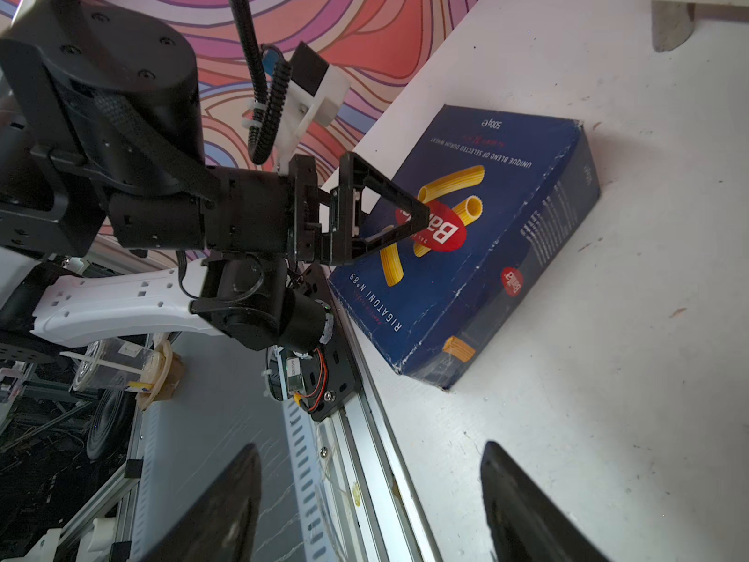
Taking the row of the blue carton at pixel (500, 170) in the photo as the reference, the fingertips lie below it.
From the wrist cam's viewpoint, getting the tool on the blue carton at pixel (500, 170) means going up.
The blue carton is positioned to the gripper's right.
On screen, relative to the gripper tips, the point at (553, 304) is higher.
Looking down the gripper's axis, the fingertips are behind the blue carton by 0.177 m.
